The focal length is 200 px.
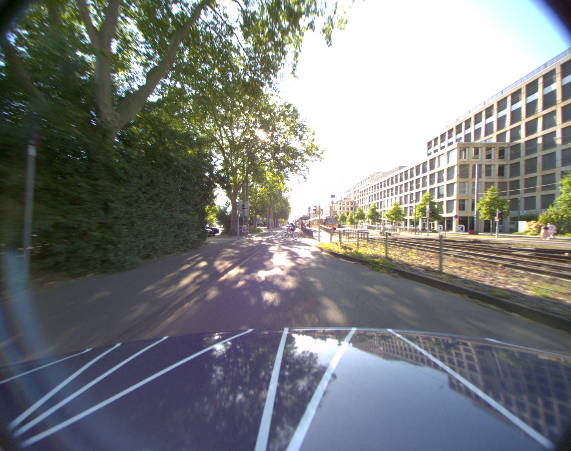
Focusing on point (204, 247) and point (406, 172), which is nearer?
point (204, 247)

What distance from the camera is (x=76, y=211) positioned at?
531 centimetres

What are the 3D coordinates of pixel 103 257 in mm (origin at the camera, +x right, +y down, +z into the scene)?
(-4936, 803, 5414)

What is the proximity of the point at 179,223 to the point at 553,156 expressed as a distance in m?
60.1

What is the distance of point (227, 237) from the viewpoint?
21.5 metres

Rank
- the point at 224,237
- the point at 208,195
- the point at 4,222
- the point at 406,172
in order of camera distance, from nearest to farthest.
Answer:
the point at 4,222, the point at 208,195, the point at 224,237, the point at 406,172

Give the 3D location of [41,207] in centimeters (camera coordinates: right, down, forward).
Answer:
(-582, -47, 477)

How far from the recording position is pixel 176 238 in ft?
29.7

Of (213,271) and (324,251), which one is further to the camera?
(324,251)

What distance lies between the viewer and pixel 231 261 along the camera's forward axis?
7.98 metres

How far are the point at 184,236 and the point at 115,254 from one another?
4.11 meters

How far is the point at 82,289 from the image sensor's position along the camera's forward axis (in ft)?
14.8

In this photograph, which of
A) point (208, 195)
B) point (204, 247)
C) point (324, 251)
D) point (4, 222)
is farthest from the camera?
point (208, 195)

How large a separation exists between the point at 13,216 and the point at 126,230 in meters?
2.22

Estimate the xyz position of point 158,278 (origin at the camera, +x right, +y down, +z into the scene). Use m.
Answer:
(-3.53, 1.39, 5.52)

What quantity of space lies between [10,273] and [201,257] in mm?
4888

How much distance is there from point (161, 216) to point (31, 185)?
3.45 meters

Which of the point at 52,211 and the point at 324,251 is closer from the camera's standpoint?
the point at 52,211

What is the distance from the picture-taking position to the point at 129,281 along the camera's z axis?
5220 mm

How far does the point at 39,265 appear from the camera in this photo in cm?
558

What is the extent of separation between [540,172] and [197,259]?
59848 mm

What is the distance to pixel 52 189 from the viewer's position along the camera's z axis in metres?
4.82

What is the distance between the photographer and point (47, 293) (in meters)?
4.25
